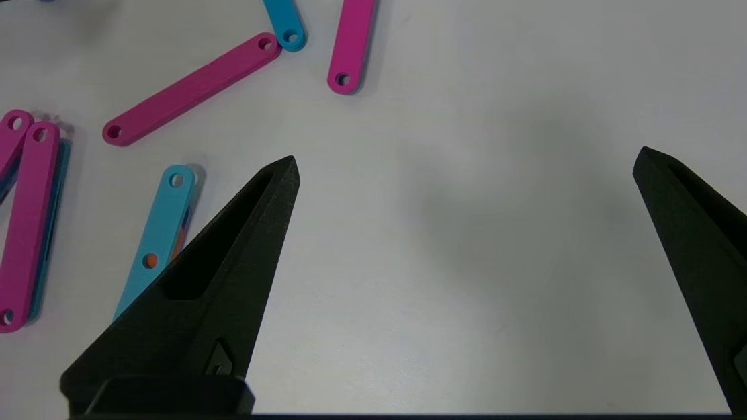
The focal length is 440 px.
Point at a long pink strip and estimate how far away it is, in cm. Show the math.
Pixel: (22, 250)
Opposite edges: (9, 225), (43, 231)
Size in the image = sqrt((43 - 9)^2 + (231 - 225)^2) = 35 px
Physical size: about 2.2 cm
Distance = focal length * physical size / size in the image = 440 * 2.2 / 35 = 27.7 cm
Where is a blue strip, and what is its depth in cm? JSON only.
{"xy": [291, 42], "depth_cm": 28.7}
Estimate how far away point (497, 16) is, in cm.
29.4
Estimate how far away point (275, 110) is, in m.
0.287
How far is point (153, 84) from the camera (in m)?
0.295
